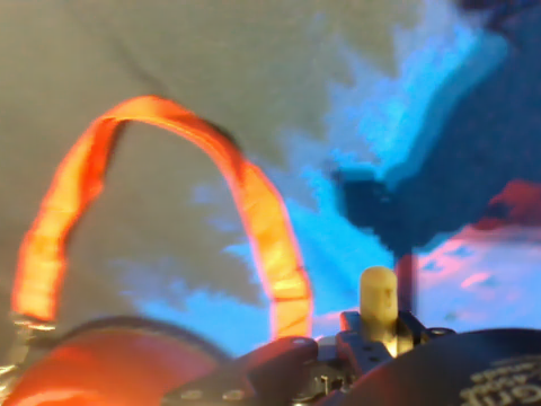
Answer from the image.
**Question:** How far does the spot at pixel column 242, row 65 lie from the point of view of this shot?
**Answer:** 278 millimeters

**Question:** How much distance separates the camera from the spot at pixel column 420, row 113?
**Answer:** 273 millimeters

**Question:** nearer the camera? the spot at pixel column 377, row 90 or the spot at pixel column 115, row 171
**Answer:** the spot at pixel column 377, row 90

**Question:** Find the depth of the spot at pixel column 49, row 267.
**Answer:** 364 millimeters

